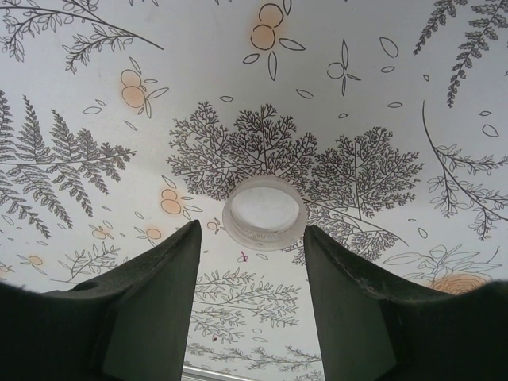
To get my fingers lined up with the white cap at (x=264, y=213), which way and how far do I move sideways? 6 millimeters to the right, roughly.
